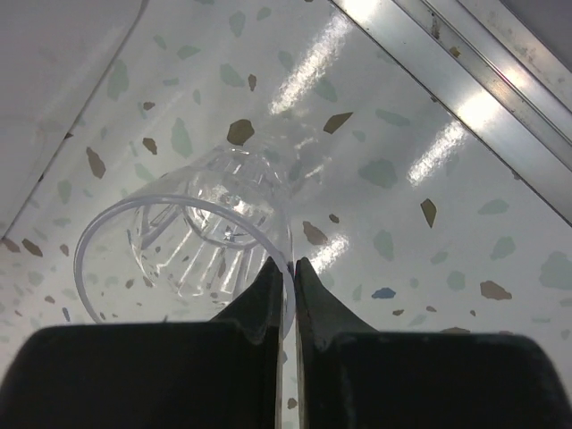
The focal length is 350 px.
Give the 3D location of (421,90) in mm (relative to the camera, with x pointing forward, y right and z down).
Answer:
(185, 68, -68)

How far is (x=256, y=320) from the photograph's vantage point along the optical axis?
80mm

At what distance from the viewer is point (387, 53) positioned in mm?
183

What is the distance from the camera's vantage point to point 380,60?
0.183 metres

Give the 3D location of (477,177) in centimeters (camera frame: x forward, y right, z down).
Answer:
(19.6, 10.3, -2.4)

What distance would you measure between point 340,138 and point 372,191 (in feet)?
0.122

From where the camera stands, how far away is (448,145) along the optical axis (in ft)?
0.631

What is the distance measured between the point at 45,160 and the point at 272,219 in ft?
0.563

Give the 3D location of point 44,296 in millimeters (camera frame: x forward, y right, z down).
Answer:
(320, -230, 70)

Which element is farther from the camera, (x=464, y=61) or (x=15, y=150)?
(x=15, y=150)

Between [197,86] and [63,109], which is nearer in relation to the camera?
[197,86]

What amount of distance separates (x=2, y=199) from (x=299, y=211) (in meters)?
0.229

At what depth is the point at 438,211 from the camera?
208 mm

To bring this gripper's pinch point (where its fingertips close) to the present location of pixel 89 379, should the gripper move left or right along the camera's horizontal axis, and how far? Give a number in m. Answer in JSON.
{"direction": "left", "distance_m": 0.017}

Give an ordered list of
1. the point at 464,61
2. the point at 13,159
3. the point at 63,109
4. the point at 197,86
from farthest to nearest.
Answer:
the point at 13,159
the point at 63,109
the point at 197,86
the point at 464,61

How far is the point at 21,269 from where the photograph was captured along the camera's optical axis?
312 mm

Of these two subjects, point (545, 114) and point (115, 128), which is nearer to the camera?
point (545, 114)

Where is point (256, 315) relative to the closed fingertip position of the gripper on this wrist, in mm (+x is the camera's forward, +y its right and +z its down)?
(-66, -7, 5)

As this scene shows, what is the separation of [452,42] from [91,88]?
0.714 feet

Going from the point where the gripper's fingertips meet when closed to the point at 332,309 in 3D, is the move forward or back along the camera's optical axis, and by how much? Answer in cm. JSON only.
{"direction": "back", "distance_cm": 6.2}

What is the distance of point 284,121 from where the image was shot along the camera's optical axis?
0.207 m

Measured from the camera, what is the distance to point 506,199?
19.7 cm

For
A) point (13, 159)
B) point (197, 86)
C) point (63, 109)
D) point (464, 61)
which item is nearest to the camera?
point (464, 61)

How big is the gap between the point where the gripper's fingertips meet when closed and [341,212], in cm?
8.3

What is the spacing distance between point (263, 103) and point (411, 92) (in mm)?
83

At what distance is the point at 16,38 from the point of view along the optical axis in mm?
219

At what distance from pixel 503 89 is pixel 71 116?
26.6 cm
